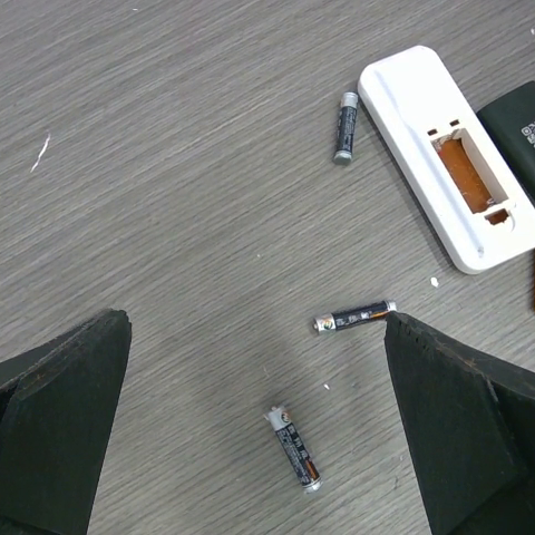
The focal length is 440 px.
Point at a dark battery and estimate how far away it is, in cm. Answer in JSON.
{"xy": [302, 463], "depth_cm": 20.7}
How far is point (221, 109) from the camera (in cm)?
26.2
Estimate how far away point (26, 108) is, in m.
0.267
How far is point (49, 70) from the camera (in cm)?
27.3
